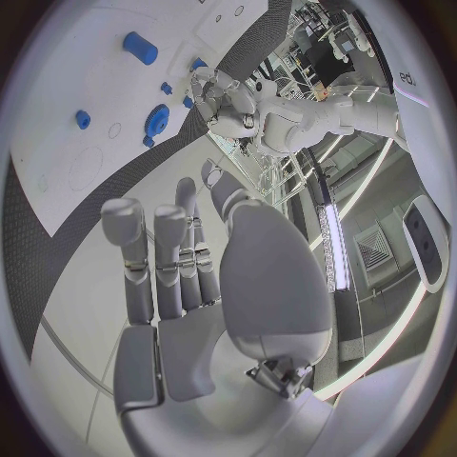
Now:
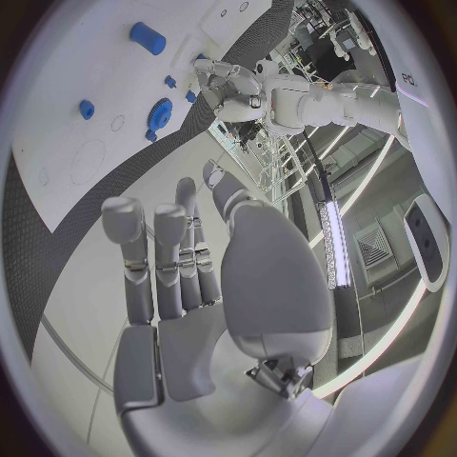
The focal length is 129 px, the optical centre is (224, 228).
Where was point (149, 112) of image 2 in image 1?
[145, 119]
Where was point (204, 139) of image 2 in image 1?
[203, 142]
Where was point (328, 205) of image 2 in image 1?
[328, 208]
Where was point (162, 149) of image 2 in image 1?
[160, 154]
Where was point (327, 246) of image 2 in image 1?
[326, 248]
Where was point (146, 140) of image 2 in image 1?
[143, 146]
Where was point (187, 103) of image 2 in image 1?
[184, 108]
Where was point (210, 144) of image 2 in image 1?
[210, 147]
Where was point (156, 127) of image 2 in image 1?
[153, 133]
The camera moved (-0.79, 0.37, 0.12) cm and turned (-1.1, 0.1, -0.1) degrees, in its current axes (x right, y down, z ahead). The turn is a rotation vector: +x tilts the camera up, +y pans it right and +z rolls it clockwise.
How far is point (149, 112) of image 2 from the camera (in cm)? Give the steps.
Match in image 1: (145, 119)
Lens distortion: too large to triangulate
Depth by eye ≈ 18.3 cm
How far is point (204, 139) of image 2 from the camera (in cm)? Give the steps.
Match in image 1: (203, 142)
Lens distortion: too large to triangulate
Depth by eye ≈ 119.4 cm
